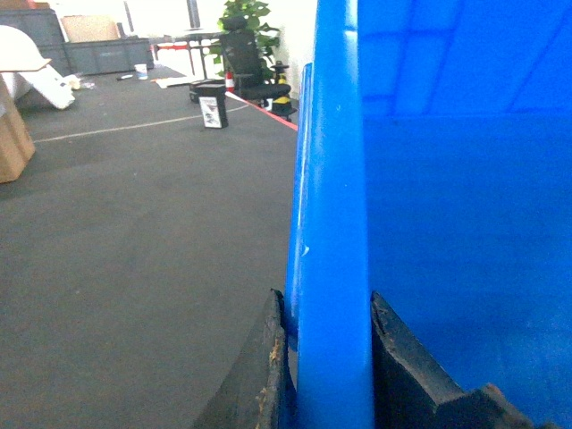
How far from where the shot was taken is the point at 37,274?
58.2cm

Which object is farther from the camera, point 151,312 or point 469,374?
point 151,312

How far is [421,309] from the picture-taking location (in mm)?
235

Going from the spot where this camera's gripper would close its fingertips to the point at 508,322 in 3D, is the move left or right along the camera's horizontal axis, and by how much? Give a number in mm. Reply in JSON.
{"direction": "right", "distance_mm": 125}

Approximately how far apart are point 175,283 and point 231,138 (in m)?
0.70

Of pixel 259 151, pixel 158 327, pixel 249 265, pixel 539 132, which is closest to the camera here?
pixel 539 132

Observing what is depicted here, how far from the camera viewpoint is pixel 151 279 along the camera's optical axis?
0.55 m

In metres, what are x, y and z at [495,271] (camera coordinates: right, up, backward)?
(0.135, -0.033, -0.242)

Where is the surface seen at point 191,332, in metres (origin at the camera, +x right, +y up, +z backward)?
(-0.128, -0.136, -0.447)

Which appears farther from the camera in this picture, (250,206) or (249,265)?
(250,206)

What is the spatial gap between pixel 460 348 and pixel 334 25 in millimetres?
199

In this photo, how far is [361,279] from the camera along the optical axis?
0.267 ft

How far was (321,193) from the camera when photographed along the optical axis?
9.0cm

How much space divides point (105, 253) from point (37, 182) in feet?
1.60

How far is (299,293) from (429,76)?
0.23 m

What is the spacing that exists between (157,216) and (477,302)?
63.5cm

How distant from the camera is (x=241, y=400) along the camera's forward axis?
2.58 inches

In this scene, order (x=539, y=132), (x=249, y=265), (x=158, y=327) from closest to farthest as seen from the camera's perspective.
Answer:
(x=539, y=132)
(x=158, y=327)
(x=249, y=265)

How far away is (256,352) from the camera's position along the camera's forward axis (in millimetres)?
75

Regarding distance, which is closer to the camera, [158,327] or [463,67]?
[463,67]

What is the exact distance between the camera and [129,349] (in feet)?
1.41

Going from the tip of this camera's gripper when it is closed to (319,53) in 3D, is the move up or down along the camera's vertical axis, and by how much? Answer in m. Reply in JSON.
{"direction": "up", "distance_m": 0.078}

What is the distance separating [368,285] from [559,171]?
10.42 inches

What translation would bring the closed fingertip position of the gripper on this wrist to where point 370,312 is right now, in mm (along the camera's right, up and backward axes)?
(8, 3, 20)

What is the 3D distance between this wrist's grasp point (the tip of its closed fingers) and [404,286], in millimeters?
158

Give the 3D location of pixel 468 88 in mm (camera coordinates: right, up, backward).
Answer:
(129, 100, -268)

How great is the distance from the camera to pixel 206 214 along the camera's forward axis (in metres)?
0.72
